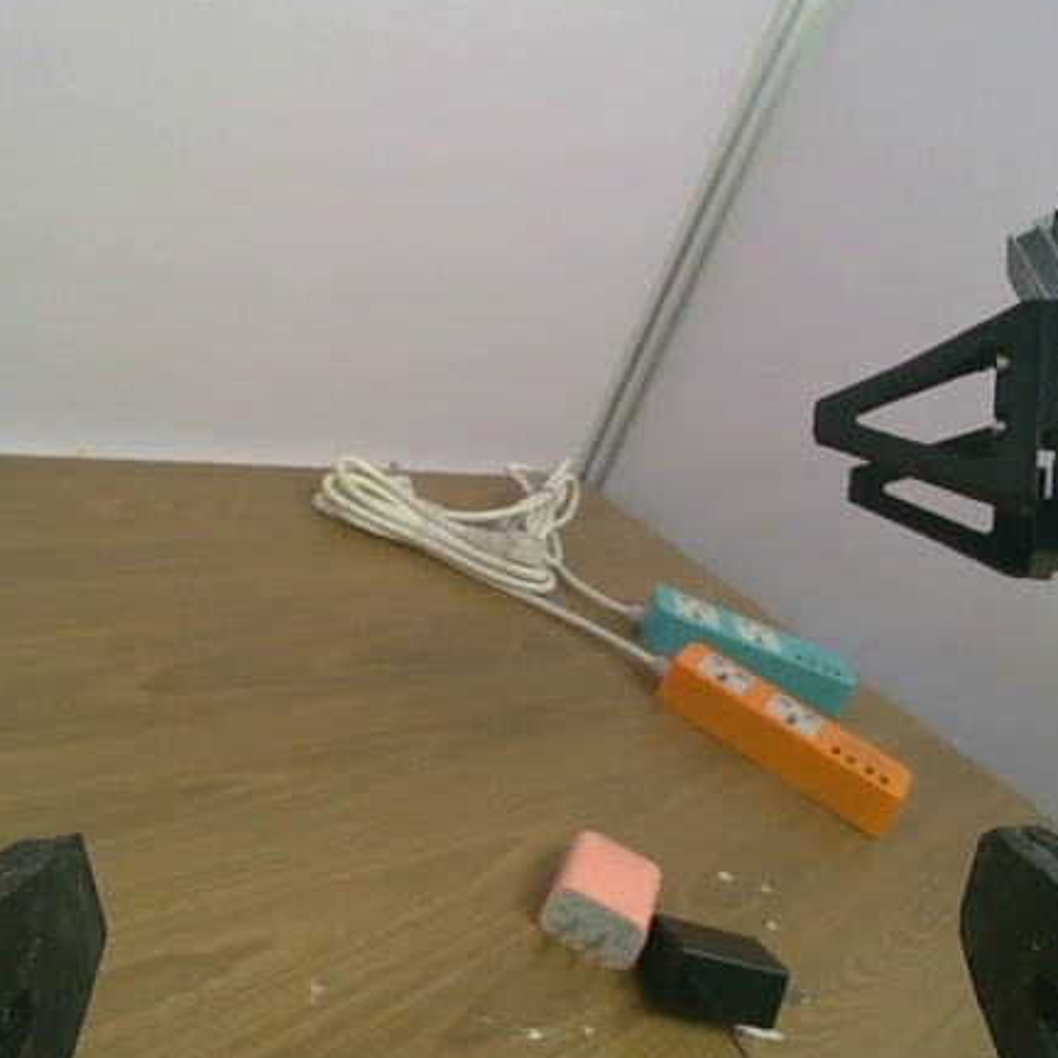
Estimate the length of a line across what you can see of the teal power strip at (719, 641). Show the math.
Actual span ≈ 15.9 cm
Edges: (647, 614), (851, 691)
Span in pixels = √((851 − 647)² + (691 − 614)²) = 218 px
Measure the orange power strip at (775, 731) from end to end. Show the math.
Actual span ≈ 15.5 cm
Edges: (672, 666), (898, 808)
Span in pixels = √((898 − 672)² + (808 − 666)²) = 267 px
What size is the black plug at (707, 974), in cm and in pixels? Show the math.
Actual span ≈ 5.9 cm
Edges: (639, 956), (785, 996)
Span in pixels = √((785 − 639)² + (996 − 956)²) = 151 px
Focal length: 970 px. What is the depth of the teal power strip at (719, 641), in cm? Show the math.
Depth = focal length × actual span / span in pixels = 970 × 15.9 / 218 = 70.7 cm
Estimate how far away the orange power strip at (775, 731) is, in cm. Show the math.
Depth = focal length × actual span / span in pixels = 970 × 15.5 / 267 = 56.3 cm
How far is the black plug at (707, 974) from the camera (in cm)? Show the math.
Depth = focal length × actual span / span in pixels = 970 × 5.9 / 151 = 37.9 cm
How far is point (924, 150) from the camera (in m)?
0.79
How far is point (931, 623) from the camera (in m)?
0.79
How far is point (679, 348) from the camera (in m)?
0.96
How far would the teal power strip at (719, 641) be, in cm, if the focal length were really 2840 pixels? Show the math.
Depth = focal length × actual span / span in pixels = 2840 × 15.9 / 218 = 207.1 cm
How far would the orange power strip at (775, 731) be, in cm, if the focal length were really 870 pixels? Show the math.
Depth = focal length × actual span / span in pixels = 870 × 15.5 / 267 = 50.5 cm
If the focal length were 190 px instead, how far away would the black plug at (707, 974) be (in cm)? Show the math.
Depth = focal length × actual span / span in pixels = 190 × 5.9 / 151 = 7.4 cm
